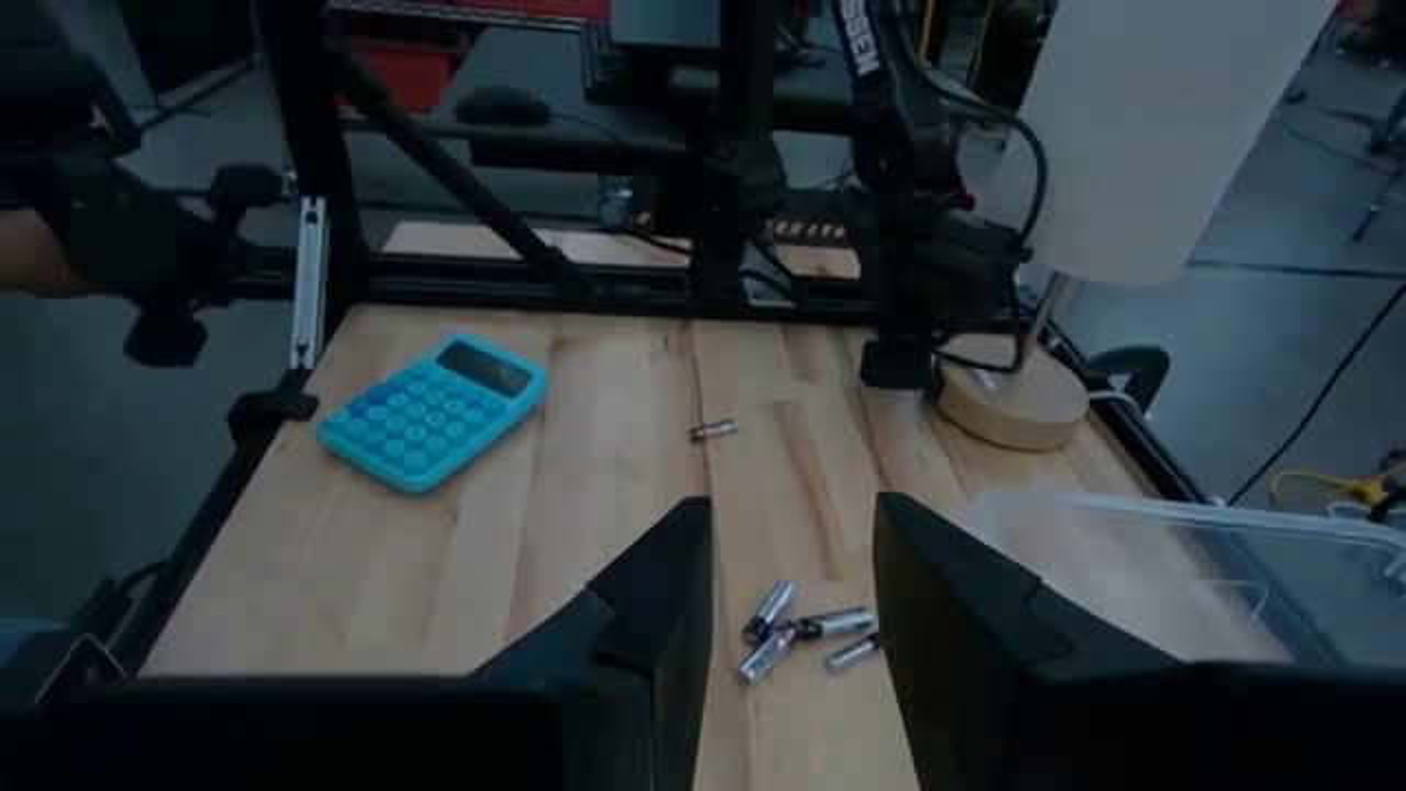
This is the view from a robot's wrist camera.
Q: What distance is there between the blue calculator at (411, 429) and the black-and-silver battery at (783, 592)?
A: About 295 mm, straight-line.
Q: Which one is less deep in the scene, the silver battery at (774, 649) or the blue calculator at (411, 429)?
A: The silver battery sits closer.
